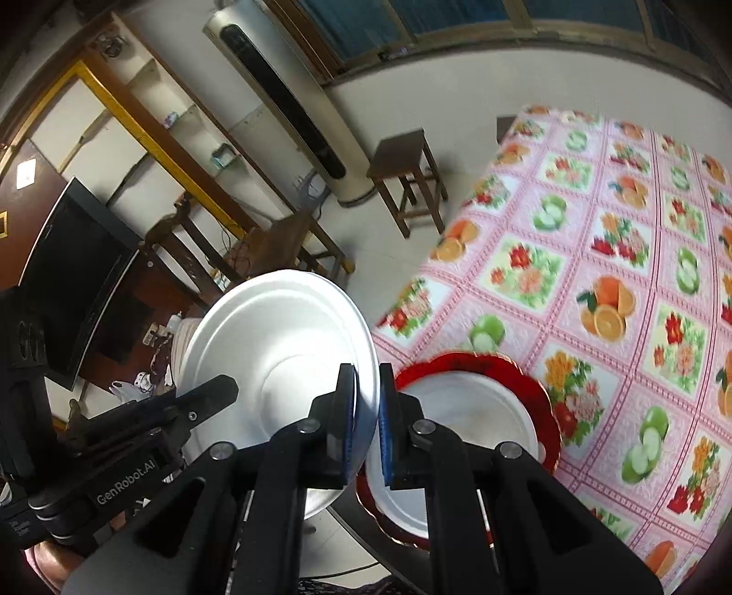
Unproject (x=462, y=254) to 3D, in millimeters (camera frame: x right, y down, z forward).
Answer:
(136, -65, 363)

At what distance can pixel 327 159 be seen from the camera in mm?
1646

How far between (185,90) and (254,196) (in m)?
0.924

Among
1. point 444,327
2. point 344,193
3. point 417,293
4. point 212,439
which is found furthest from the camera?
point 344,193

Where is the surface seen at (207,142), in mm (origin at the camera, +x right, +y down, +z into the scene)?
(-984, -1014, 1386)

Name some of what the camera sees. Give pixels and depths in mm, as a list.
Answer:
- pink fruit-print cloth (594, 256): 268 mm
- white plate (471, 412): 220 mm
- red-rimmed plate (540, 394): 201 mm

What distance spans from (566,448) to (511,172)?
1.388 ft

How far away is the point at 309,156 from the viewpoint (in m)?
1.660

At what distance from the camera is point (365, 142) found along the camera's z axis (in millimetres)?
1839

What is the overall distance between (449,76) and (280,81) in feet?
3.012

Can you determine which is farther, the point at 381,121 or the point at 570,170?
the point at 381,121

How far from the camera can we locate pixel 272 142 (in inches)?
67.36

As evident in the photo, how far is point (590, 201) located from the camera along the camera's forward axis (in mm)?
303

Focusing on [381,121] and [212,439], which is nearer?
[212,439]

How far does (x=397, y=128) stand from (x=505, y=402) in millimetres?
1809

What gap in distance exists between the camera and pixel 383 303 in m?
1.370

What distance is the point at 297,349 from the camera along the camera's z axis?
0.539ft

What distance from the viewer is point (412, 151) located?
1.161 metres
